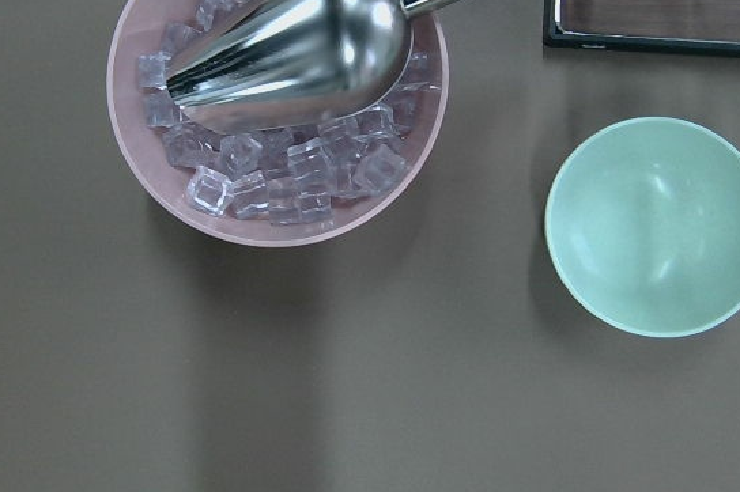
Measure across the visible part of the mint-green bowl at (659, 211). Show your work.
Real size ≈ 13.5 cm
Edges: (657, 117), (657, 336)
Size in pixels = 336 − 117 = 219 px
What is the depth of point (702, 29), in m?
0.445
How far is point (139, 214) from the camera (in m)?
0.460
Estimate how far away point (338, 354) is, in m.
0.442
